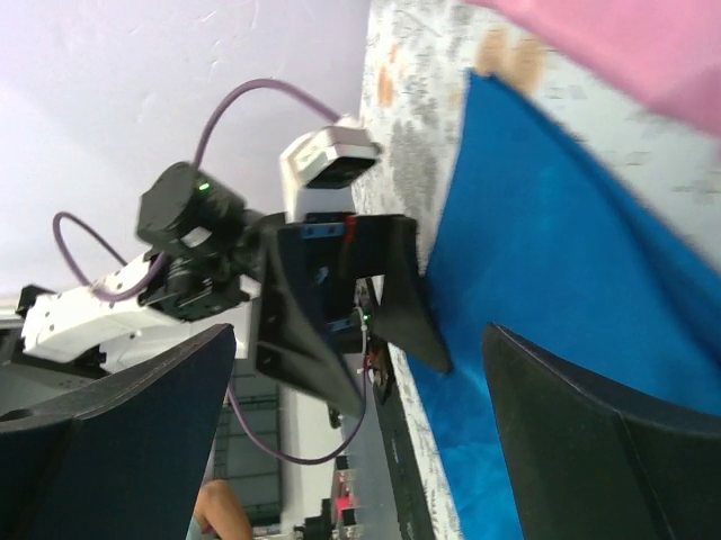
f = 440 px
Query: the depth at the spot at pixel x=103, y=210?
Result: approx. 29.9 inches
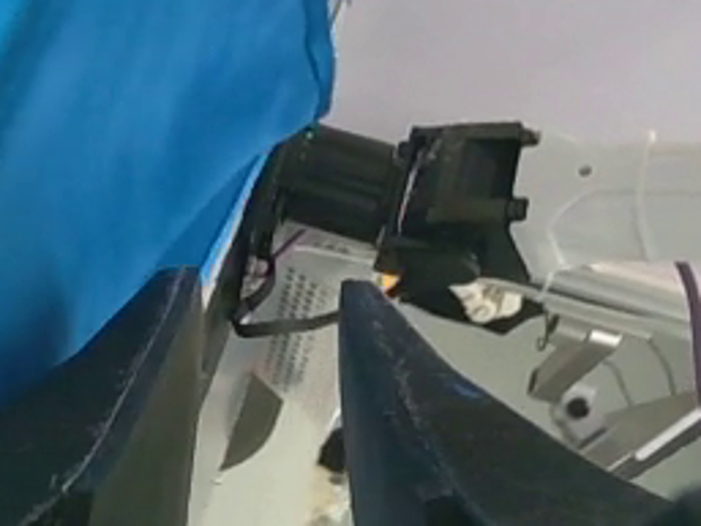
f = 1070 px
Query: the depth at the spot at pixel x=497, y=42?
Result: approx. 34.3 inches
